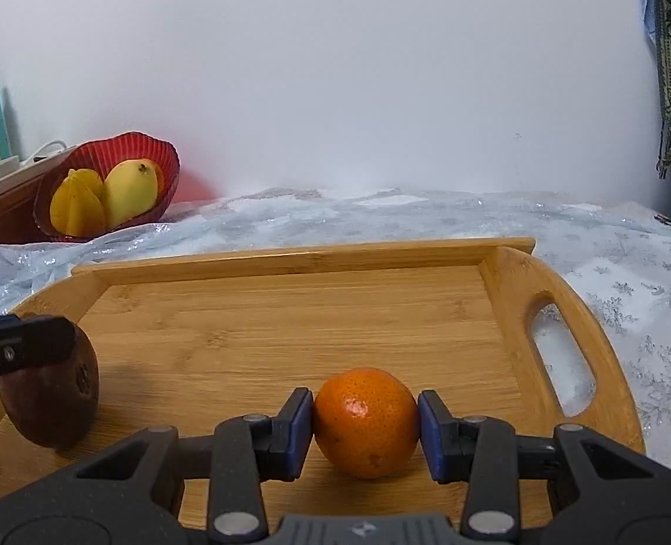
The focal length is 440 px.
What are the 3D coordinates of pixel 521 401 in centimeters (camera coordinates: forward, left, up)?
(18.4, -8.6, -6.0)

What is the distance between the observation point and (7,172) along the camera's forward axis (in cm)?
49.6

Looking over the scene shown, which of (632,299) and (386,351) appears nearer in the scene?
(386,351)

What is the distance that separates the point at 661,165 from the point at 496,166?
0.253m

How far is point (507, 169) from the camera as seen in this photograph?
1.952 ft

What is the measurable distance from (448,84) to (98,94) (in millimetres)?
570

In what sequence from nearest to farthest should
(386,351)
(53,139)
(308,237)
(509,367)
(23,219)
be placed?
(509,367) < (386,351) < (308,237) < (23,219) < (53,139)

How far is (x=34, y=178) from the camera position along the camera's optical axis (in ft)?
1.753

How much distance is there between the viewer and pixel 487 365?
0.210m

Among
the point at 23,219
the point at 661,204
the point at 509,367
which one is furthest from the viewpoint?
the point at 661,204

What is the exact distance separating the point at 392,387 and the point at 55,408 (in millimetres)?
152

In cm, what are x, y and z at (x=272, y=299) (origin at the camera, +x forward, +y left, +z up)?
(29.2, 4.3, -1.8)

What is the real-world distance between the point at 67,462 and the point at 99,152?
1.820ft

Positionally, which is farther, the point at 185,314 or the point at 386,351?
the point at 185,314

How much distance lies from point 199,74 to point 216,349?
0.511 metres

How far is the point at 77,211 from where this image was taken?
1.500 ft

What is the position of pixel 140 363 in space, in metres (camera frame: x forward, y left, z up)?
(0.245, 0.120, -0.054)

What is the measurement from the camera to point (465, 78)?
0.547 meters

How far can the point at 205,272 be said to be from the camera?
32.8 centimetres

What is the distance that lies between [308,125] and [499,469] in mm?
602

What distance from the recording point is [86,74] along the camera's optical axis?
0.612m

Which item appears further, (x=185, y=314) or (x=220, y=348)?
(x=185, y=314)

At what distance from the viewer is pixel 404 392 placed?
5.26 inches
